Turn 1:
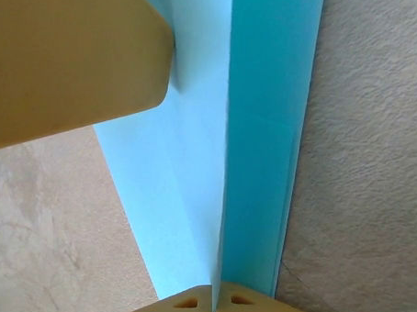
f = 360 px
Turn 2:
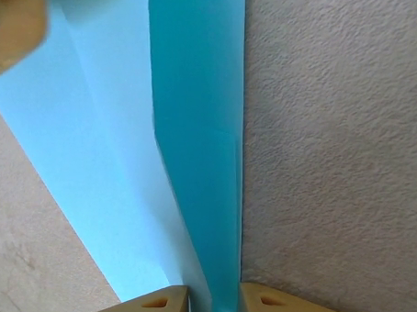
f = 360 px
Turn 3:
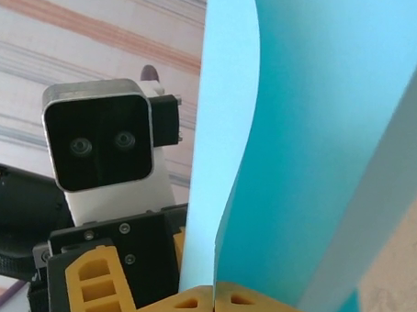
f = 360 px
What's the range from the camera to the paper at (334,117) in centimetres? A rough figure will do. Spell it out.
ten centimetres
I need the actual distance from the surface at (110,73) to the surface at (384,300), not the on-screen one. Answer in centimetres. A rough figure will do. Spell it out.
fifty-five centimetres
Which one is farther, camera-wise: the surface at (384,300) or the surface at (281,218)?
the surface at (384,300)
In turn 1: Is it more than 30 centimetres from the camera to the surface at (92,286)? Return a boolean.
false
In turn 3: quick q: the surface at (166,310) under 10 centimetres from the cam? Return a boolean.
true
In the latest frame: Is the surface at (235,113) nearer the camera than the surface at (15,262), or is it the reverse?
the surface at (235,113)
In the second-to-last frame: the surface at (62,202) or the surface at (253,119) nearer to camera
the surface at (253,119)
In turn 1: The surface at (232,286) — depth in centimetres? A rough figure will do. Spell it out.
nine centimetres
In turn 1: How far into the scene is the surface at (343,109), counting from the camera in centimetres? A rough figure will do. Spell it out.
seven centimetres
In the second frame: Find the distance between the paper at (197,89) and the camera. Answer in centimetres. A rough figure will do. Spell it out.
eight centimetres
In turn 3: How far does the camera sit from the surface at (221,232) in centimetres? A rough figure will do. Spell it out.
ten centimetres
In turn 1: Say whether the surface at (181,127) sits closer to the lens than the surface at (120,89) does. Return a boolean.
false
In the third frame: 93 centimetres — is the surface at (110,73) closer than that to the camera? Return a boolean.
true
